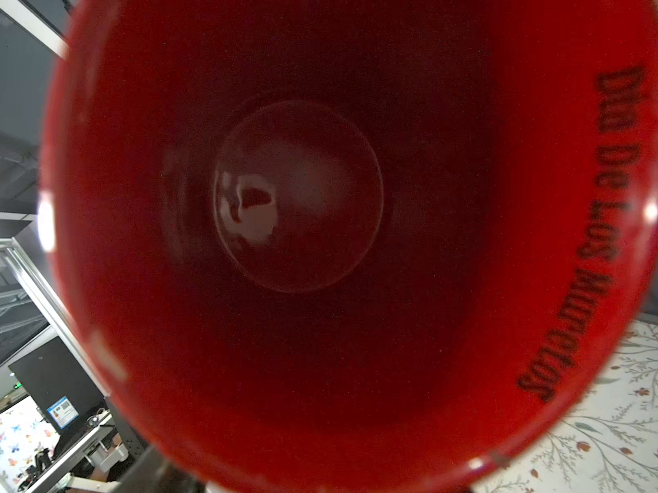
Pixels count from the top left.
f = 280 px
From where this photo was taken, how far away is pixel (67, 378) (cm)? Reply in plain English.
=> Pixel (67, 378) is at a depth of 71.4 cm.
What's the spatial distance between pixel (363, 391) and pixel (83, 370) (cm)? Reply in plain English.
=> The distance of pixel (363, 391) from pixel (83, 370) is about 103.7 cm.
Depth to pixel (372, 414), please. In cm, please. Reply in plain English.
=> The camera sees pixel (372, 414) at a depth of 6.9 cm.
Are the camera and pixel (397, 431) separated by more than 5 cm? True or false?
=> True
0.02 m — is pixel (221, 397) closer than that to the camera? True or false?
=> False
